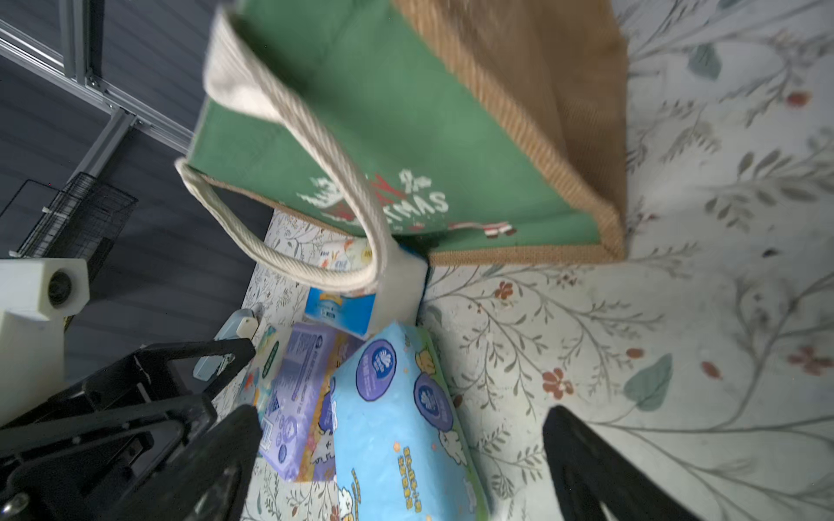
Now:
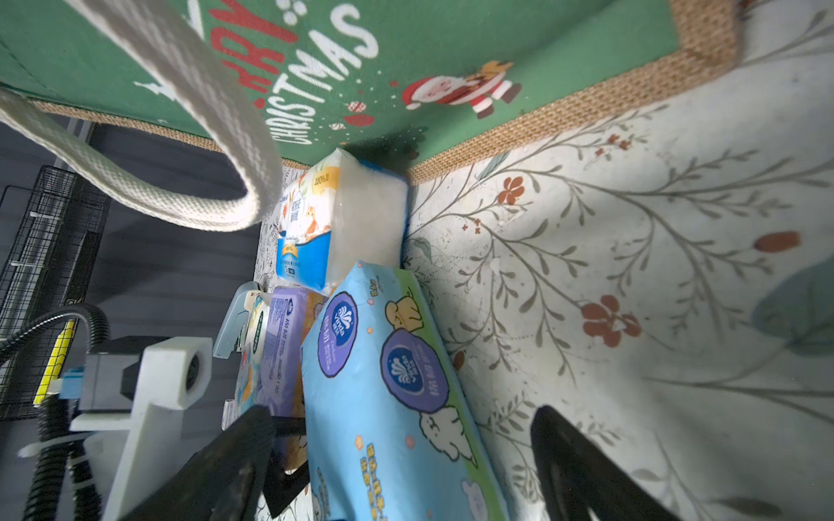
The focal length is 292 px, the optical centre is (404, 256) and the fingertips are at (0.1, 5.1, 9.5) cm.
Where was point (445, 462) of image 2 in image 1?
[454, 464]
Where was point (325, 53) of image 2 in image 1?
[417, 204]
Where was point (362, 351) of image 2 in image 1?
[400, 384]
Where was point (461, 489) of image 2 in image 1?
[462, 483]
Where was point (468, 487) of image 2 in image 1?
[466, 482]
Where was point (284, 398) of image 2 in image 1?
[306, 416]
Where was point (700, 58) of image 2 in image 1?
[609, 251]
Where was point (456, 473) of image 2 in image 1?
[460, 472]
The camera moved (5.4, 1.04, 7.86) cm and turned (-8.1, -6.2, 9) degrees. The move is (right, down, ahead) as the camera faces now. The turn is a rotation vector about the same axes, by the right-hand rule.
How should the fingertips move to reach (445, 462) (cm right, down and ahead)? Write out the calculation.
Match in image 1: (454, 464)
Lens distortion: small
Corrected for the turn = (454, 464) rotated by (8.1, 6.2, -9) degrees = (509, 400)
Shift in x = 509 - 445 = 64 px
Pixels from centre = 509 - 404 = 105 px
Depth = (focal length * move right - pixels from centre * move ahead) / shift = (292 * 5.4 - 105 * 7.86) / 64 = (1576.8 - 825.3) / 64 = 751.5 / 64 = 11.7 cm
Right of the camera: about 1.7 cm
Down from the camera: about 7.7 cm
From the fingertips = (right, down, depth) - fingertips = (1.7, 7.7, 11.7) - (0.1, 5.1, 9.5) = (1.6, 2.6, 2.2) cm
Between the fingers? no
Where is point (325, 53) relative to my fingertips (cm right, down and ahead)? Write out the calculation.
Match in image 1: (417, 204)
Lens distortion: small
Corrected for the turn = (417, 204) rotated by (8.1, 6.2, -9) degrees = (438, 155)
Shift in x = 438 - 325 = 113 px
Pixels from centre = 438 - 404 = 34 px
Depth = (focal length * move right - pixels from centre * move ahead) / shift = (292 * 5.4 - 34 * 7.86) / 113 = (1576.8 - 267.24) / 113 = 1309.56 / 113 = 11.6 cm
Right of the camera: about -3.1 cm
Down from the camera: about -7.5 cm
From the fingertips = (right, down, depth) - fingertips = (-3.1, -7.5, 11.6) - (0.1, 5.1, 9.5) = (-3.2, -12.6, 2.1) cm
Between the fingers? no
